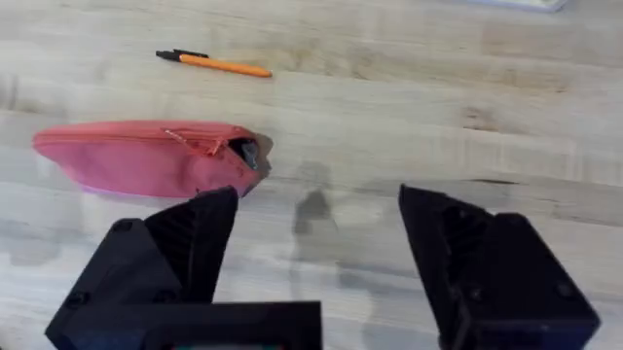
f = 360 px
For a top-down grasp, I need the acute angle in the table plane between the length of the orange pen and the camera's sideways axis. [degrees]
12
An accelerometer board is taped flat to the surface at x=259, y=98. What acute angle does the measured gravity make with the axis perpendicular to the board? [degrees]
0
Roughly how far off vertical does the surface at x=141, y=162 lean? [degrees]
44
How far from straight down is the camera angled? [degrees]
6
